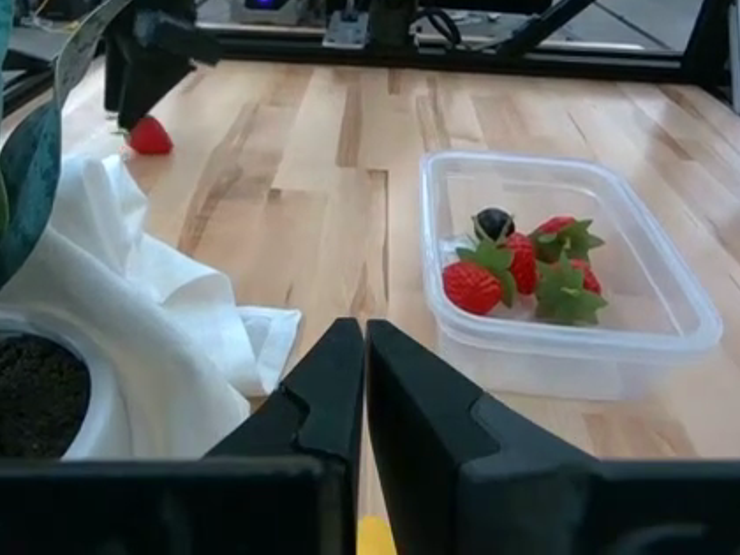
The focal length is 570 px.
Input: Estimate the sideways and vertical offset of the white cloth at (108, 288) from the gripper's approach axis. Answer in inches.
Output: 3.0 in to the left and 0.8 in down
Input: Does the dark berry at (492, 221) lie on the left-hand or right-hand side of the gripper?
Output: right
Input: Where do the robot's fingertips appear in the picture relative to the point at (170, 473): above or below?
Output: above
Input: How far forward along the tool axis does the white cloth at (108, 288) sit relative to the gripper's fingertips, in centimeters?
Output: 7.0 cm
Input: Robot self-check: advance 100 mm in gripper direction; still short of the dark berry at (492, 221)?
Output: yep
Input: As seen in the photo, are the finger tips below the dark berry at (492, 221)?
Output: yep
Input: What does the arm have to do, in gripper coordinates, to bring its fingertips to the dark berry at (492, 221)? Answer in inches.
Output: 4.2 in to the right, 2.3 in down and 10.2 in forward
